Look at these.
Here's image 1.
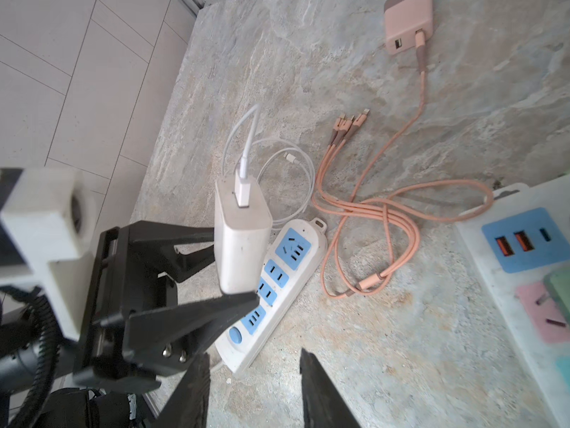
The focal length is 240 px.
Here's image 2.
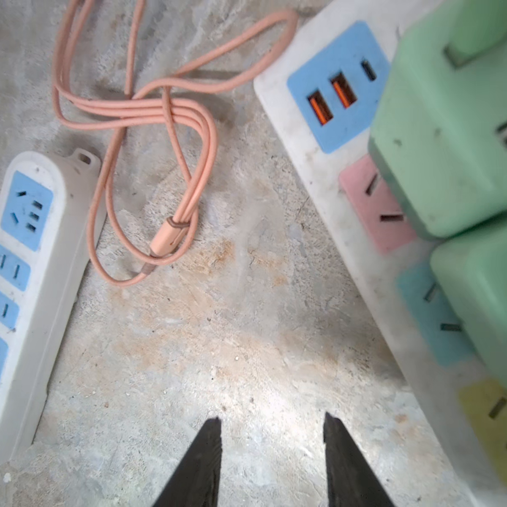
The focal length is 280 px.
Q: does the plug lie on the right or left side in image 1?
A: right
